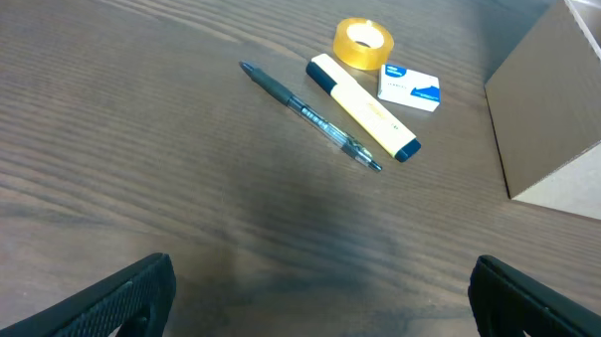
Query: When swapping the yellow highlighter seen at (x=371, y=114) and the black pen seen at (x=279, y=91), which object travels toward the right of the frame: the black pen seen at (x=279, y=91) or the yellow highlighter seen at (x=371, y=114)?
[A] the black pen
[B] the yellow highlighter
Result: [A]
Query: Which way should a wrist camera swing, left or right, to re-center its view from the black pen seen at (x=279, y=91) to the yellow highlighter seen at (x=371, y=114)?
[A] left
[B] right
Result: [B]
